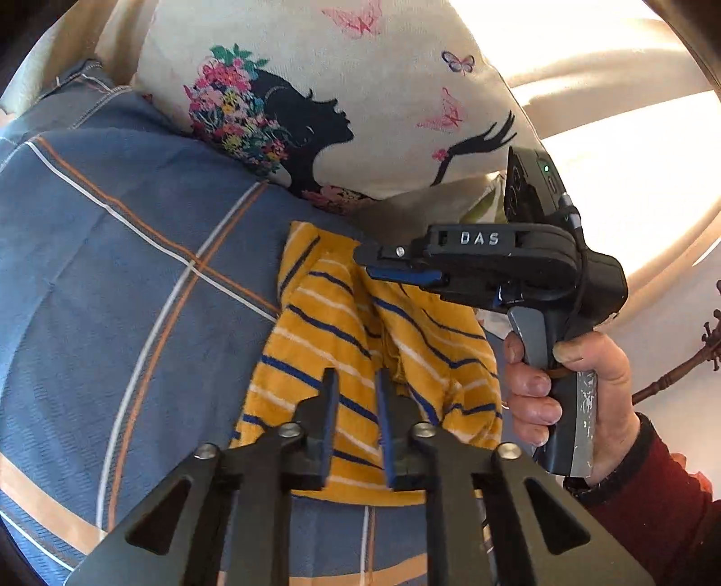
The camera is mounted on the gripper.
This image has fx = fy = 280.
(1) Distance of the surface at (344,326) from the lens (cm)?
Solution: 18.0 cm
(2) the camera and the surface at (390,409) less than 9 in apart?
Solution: Yes
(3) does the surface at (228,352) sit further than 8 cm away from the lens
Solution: Yes
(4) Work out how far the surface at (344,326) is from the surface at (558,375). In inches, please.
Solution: 5.4 in
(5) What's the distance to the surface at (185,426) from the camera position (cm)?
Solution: 13.6 cm
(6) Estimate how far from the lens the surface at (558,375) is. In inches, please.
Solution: 4.8 in
